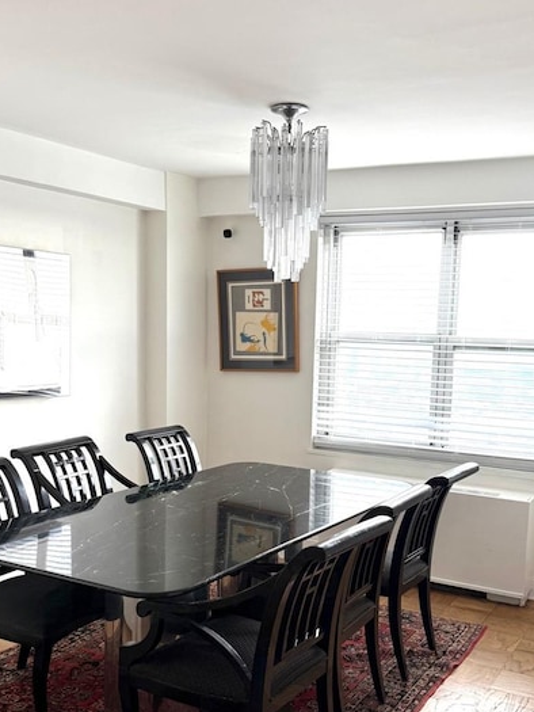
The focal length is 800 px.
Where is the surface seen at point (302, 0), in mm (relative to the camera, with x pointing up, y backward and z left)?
(945, -2248, -96)

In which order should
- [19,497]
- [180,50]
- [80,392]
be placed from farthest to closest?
[80,392] > [19,497] > [180,50]

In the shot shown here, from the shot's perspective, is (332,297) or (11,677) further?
(332,297)

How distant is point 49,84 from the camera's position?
124 inches

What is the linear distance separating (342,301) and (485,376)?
3.33ft

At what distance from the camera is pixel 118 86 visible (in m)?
3.12

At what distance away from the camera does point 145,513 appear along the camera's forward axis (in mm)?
3187

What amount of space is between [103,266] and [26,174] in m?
0.82

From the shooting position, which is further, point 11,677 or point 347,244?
point 347,244

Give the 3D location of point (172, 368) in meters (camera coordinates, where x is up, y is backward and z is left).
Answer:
(-0.08, -5.14, 0.60)

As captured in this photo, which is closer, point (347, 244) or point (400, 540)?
point (400, 540)

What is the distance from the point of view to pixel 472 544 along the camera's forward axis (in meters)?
4.39

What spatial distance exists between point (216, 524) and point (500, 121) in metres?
2.08

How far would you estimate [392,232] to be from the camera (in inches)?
193

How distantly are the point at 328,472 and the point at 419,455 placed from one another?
91cm

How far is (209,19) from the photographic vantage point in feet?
7.91

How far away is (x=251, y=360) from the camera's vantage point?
208 inches

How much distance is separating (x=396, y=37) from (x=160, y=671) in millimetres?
2049

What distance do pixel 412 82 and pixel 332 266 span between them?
219cm

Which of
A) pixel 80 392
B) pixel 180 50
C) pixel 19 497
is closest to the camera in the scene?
pixel 180 50

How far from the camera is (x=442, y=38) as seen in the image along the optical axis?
2.52 meters

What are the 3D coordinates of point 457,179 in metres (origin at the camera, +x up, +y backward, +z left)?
(0.95, -4.48, -1.04)

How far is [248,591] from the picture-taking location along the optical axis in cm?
235
